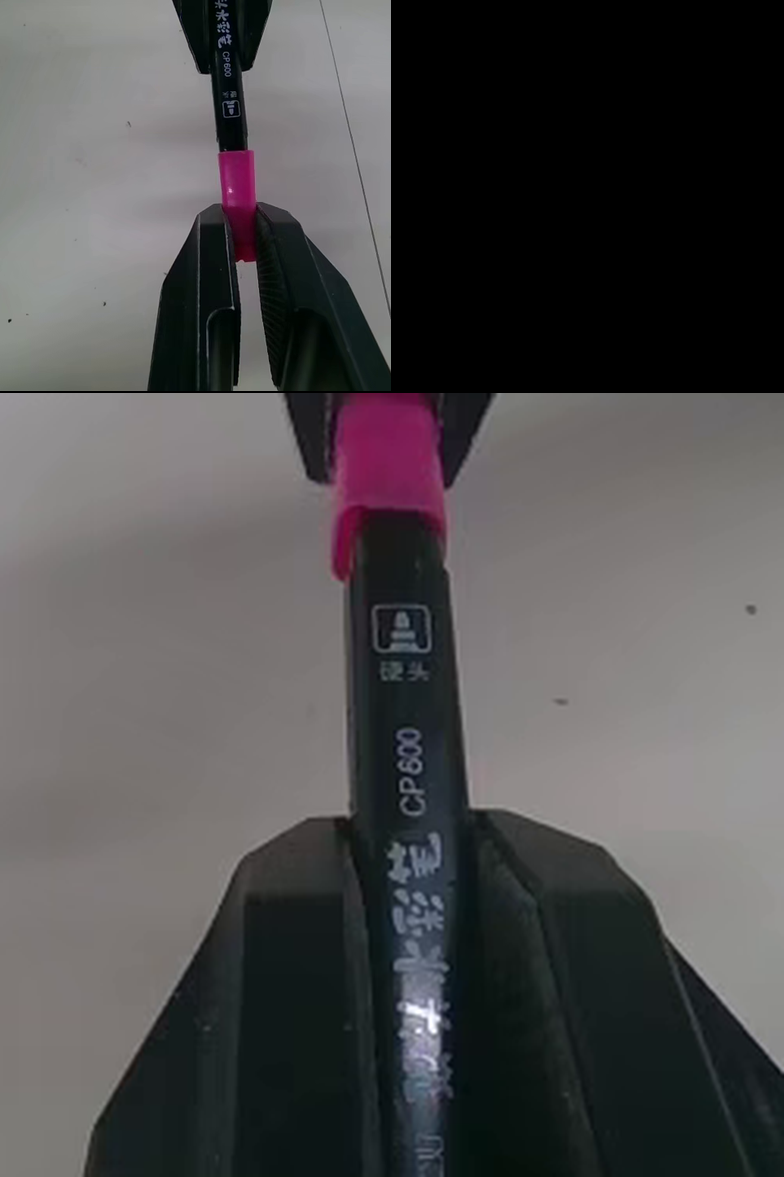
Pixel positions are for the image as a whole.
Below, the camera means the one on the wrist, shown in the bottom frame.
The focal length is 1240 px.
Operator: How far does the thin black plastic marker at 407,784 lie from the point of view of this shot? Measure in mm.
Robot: Depth: 90 millimetres.
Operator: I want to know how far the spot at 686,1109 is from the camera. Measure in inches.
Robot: I'd say 2.5 inches.
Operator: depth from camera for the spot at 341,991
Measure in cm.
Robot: 6.9 centimetres from the camera.
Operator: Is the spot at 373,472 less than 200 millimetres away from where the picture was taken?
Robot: Yes.
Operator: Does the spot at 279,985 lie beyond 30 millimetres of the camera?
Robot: Yes.
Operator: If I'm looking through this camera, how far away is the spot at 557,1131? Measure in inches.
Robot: 2.6 inches from the camera.
